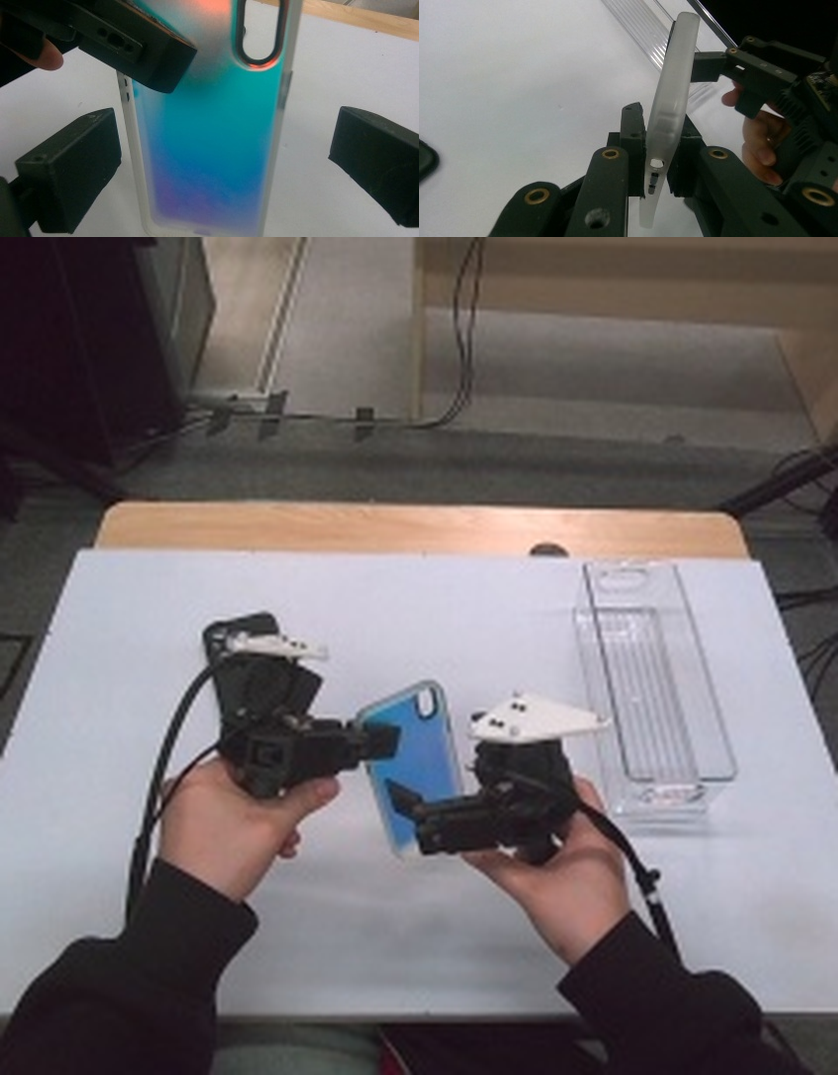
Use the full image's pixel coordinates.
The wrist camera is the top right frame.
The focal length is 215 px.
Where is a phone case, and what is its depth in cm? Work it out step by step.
Location: (671, 99)
Endpoints: (651, 116), (683, 123)
Apparent size = √((683 − 651)² + (123 − 116)²) = 33 px
Physical size ≈ 1.2 cm
Distance from the camera = focal length × physical size / apparent size = 215 × 1.2 / 33 = 7.8 cm
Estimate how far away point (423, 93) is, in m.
0.190
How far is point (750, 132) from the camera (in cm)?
18.7
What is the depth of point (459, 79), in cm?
20.8
